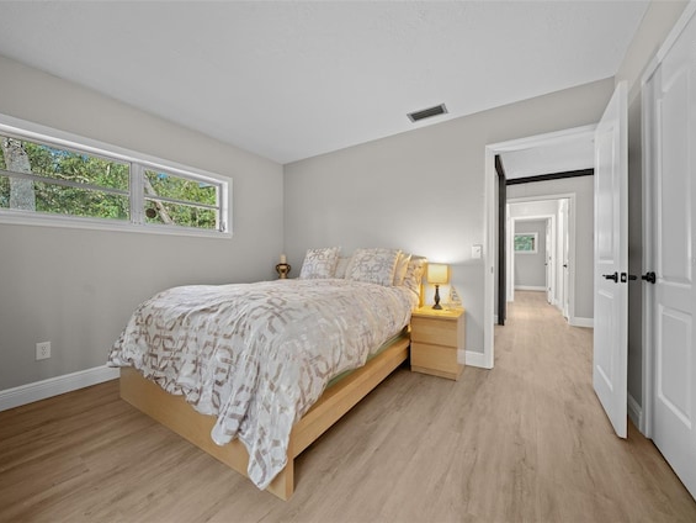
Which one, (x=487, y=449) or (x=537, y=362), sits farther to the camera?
(x=537, y=362)

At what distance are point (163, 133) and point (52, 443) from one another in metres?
2.66

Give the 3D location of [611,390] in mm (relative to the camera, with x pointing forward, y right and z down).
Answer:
(1824, 1607, 789)

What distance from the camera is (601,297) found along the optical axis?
2.05m

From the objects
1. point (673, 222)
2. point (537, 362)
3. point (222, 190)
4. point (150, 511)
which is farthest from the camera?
point (222, 190)

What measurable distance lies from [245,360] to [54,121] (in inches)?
99.8

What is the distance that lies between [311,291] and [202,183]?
7.40 ft

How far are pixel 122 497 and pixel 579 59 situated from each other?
378cm

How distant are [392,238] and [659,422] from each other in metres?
2.39

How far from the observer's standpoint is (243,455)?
1344mm

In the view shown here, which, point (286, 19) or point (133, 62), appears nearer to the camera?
point (286, 19)

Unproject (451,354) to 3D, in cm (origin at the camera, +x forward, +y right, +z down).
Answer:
(250, 88, 80)

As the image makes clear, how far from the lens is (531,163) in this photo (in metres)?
4.39

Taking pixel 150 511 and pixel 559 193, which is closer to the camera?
pixel 150 511

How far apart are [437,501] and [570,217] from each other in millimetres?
5061

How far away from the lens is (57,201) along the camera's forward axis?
7.36ft

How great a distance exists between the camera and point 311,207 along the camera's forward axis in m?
4.04

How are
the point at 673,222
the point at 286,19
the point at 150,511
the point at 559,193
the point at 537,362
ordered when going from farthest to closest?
1. the point at 559,193
2. the point at 537,362
3. the point at 286,19
4. the point at 673,222
5. the point at 150,511

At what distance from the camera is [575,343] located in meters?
3.57

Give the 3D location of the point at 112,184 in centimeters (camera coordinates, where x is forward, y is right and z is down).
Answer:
(255, -217, -71)

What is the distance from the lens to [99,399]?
2089 millimetres

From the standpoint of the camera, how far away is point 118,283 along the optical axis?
2483mm

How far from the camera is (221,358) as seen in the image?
1.41 metres
